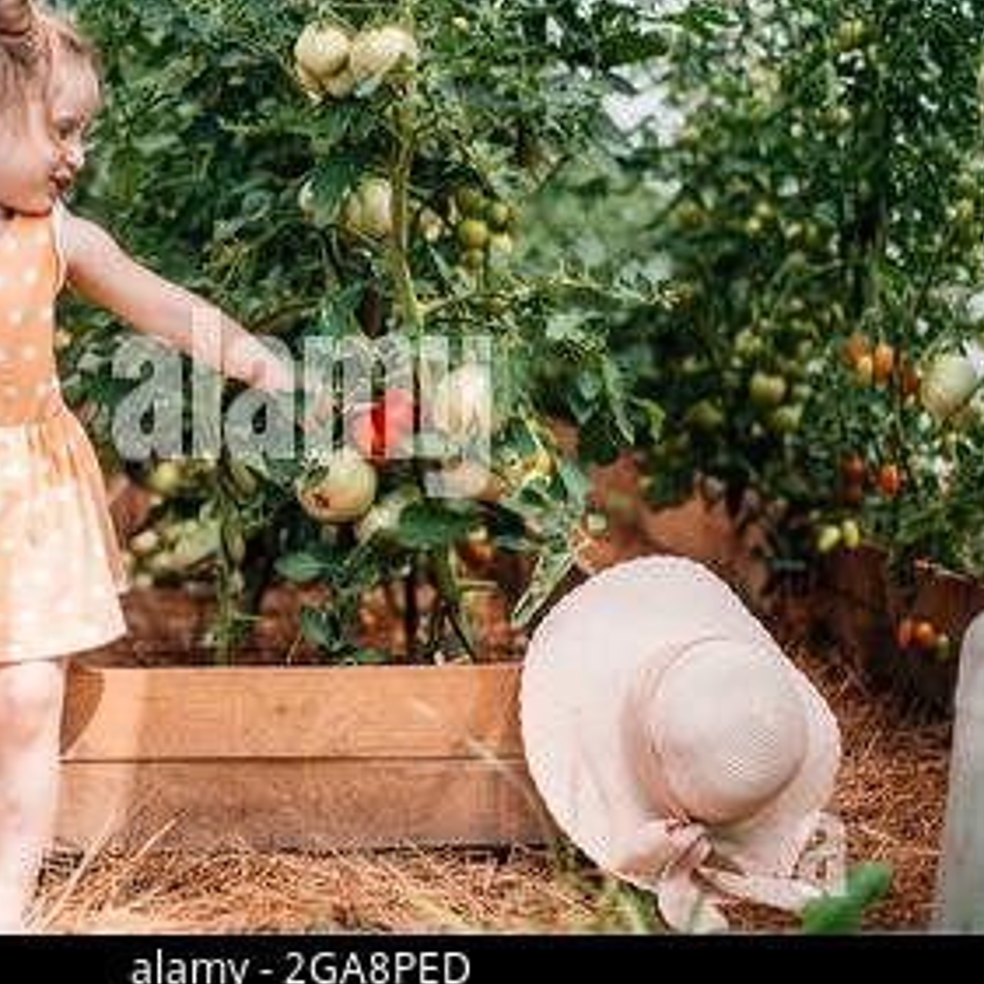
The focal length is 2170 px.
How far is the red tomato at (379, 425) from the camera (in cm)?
265.0
